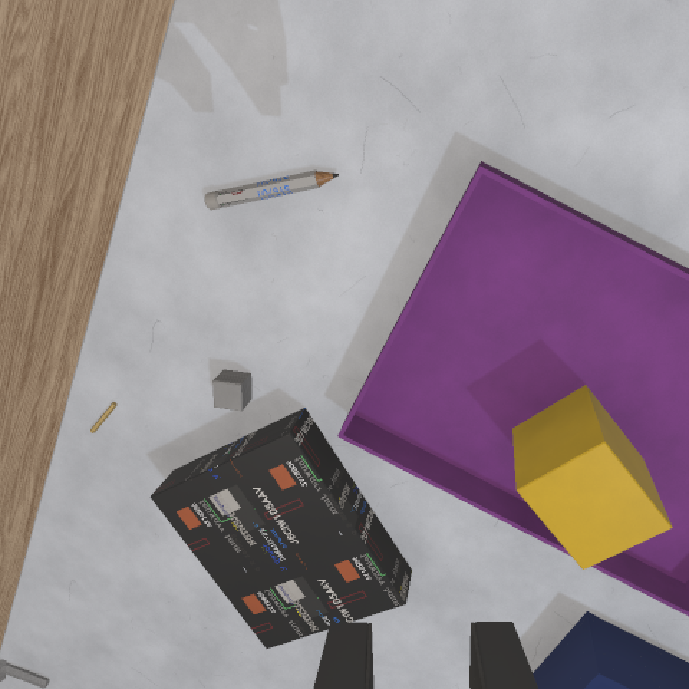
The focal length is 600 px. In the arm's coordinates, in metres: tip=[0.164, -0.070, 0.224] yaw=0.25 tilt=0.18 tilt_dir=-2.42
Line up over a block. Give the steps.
Block: pixel (586, 480)
Where the gripper would land: (465, 314)
Offset right in the image ≈ 0.072 m
Offset up in the image ≈ -0.070 m
Image right, in the arm's axes = (cos(yaw), sin(yaw)) = (cos(0.25), sin(0.25)) = (0.969, 0.247)
Image up, in the arm's axes = (-sin(yaw), cos(yaw)) = (-0.247, 0.969)
Move = offset right × image right + offset up × image up = 0.072 × (0.969, 0.247) + (-0.070) × (-0.247, 0.969) = (0.087, -0.050) m
Goal = tip + move = (0.164, -0.070) + (0.087, -0.050) = (0.251, -0.120) m
Distance to move = √(0.087² + (-0.050)²) = 0.100 m
Already lined up (within 0.02 m)? 0.100 ≥ 0.02, so no
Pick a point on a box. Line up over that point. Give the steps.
Box: pixel (286, 531)
Where the gripper would land: (465, 314)
Offset right in the image ≈ -0.123 m
Offset up in the image ≈ -0.159 m
Image right, in the arm's axes = (cos(yaw), sin(yaw)) = (cos(0.25), sin(0.25)) = (0.969, 0.247)
Image up, in the arm's axes = (-sin(yaw), cos(yaw)) = (-0.247, 0.969)
Move = offset right × image right + offset up × image up = -0.123 × (0.969, 0.247) + (-0.159) × (-0.247, 0.969) = (-0.080, -0.184) m
Goal = tip + move = (0.164, -0.070) + (-0.080, -0.184) = (0.084, -0.254) m
Distance to move = √((-0.080)² + (-0.184)²) = 0.201 m
Already lined up (within 0.02 m)? 0.201 ≥ 0.02, so no
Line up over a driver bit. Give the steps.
Driver bit: pixel (104, 416)
Where the gripper would land: (465, 314)
Offset right in the image ≈ -0.279 m
Offset up in the image ≈ -0.094 m
Image right, in the arm's axes = (cos(yaw), sin(yaw)) = (cos(0.25), sin(0.25)) = (0.969, 0.247)
Image up, in the arm's axes = (-sin(yaw), cos(yaw)) = (-0.247, 0.969)
Move = offset right × image right + offset up × image up = -0.279 × (0.969, 0.247) + (-0.094) × (-0.247, 0.969) = (-0.247, -0.160) m
Goal = tip + move = (0.164, -0.070) + (-0.247, -0.160) = (-0.083, -0.230) m
Distance to move = √((-0.247)² + (-0.160)²) = 0.294 m
Already lined up (within 0.02 m)? 0.294 ≥ 0.02, so no
